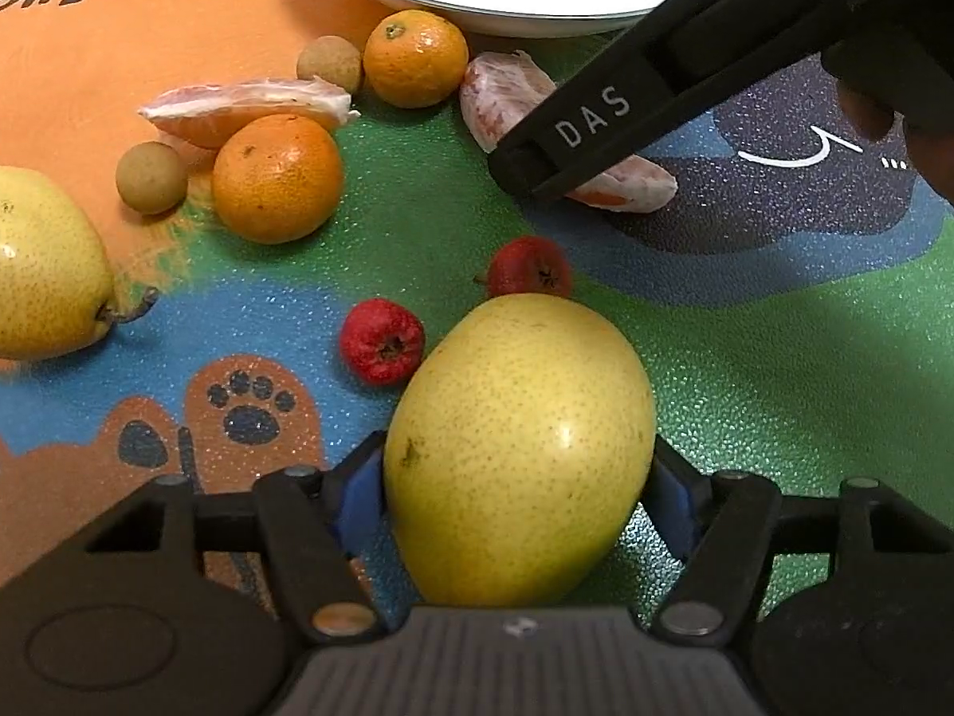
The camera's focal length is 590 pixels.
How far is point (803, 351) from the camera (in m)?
0.196
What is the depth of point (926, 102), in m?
0.103
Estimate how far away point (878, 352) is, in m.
0.200
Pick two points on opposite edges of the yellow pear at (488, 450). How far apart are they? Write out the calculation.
Actual size ≈ 5.7 cm
Opposite edges: (385, 450), (652, 450)
Size in the image = 652 - 385 = 267 px
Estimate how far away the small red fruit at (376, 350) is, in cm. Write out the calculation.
Actual size ≈ 2.3 cm
Opposite edges: (362, 380), (399, 306)
Size in the image = √((399 - 362)² + (380 - 306)²) = 83 px
Depth = focal length × actual size / size in the image = 590 × 2.3 / 83 = 16.3 cm
